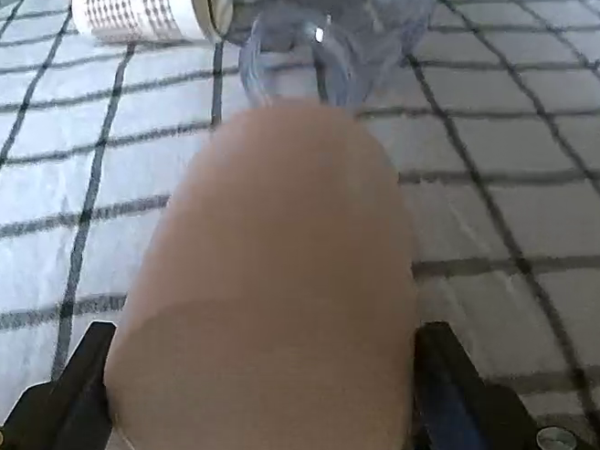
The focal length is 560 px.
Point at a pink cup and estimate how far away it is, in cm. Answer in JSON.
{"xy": [275, 290], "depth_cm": 10.1}
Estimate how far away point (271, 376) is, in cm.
9.3
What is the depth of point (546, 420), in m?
0.153
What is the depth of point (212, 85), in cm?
32.2
